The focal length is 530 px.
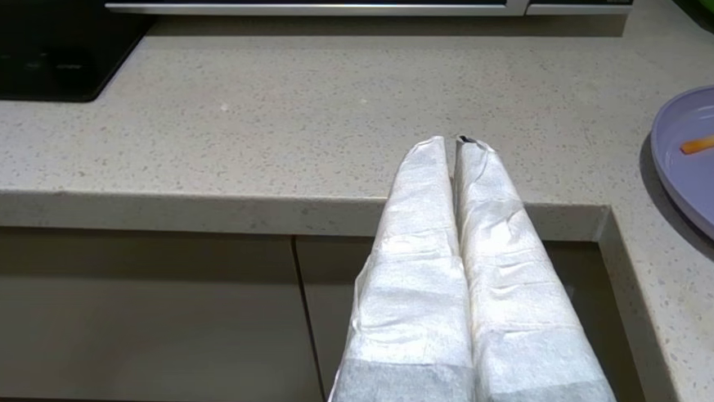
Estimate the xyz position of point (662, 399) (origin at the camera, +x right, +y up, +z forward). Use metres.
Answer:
(0.157, -0.102, 0.261)

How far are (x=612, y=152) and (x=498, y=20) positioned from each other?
209 mm

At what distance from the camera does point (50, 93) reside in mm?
452

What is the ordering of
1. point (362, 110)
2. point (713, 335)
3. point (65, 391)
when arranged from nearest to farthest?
point (713, 335) < point (362, 110) < point (65, 391)

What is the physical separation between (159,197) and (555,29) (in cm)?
38.8

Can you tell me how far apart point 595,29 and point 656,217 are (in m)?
0.246

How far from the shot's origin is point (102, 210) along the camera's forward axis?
0.384m

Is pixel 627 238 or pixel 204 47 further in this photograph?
pixel 204 47

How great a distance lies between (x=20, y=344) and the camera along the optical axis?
21.77 inches

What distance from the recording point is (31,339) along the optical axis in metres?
0.545

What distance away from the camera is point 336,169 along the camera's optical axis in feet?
1.230

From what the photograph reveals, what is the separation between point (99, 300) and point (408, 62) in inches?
13.43

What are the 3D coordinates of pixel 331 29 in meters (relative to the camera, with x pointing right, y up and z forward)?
(-0.024, 0.166, 0.510)

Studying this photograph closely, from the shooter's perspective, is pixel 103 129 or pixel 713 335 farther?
pixel 103 129

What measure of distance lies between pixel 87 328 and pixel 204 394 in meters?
0.156

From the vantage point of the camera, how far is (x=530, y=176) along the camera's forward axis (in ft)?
1.178

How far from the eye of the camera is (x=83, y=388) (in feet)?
2.042

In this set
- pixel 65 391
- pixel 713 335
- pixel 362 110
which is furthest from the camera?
pixel 65 391

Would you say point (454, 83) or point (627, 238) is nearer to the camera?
point (627, 238)

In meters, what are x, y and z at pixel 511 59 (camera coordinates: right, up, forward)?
(0.139, 0.128, 0.463)

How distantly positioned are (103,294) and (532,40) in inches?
17.56

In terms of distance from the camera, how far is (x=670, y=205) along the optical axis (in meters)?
0.335

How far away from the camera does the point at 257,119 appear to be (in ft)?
1.376
